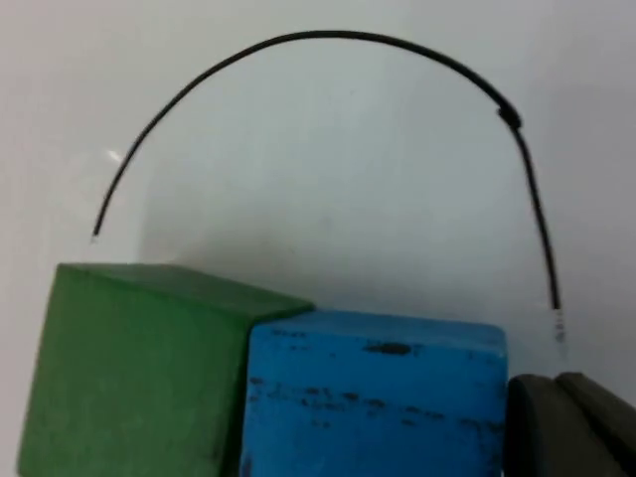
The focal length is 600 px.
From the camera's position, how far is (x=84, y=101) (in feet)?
0.66

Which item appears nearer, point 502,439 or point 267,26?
point 502,439

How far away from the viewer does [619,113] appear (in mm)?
155

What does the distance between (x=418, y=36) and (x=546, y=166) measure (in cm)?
5.1

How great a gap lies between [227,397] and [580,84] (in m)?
0.12

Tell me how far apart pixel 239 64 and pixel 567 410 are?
13.7 cm

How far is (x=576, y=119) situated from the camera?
158mm

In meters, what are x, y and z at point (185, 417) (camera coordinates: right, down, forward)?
(-0.028, 0.034, 0.129)

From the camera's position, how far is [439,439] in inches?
4.35

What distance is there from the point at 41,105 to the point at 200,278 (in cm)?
9.3

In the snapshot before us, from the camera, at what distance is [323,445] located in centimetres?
11.8

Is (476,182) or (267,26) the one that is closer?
(476,182)

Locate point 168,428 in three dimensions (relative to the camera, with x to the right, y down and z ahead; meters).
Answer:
(-0.032, 0.037, 0.130)

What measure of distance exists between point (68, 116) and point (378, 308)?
0.12 meters

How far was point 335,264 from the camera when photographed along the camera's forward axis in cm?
17.4

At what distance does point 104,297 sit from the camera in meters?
0.14

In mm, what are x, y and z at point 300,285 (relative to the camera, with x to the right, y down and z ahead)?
(-5, 9, 176)

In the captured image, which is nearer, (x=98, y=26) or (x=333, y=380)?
(x=333, y=380)

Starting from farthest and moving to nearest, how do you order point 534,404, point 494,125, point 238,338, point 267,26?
point 267,26, point 494,125, point 238,338, point 534,404

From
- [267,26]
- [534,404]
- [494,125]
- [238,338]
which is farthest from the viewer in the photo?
[267,26]

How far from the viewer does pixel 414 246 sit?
167 millimetres

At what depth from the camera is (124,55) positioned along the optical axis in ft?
0.65
